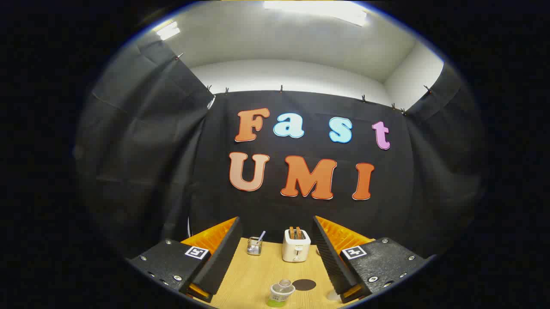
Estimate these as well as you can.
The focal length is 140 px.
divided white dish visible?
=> no
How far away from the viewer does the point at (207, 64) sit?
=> about 200.9 cm
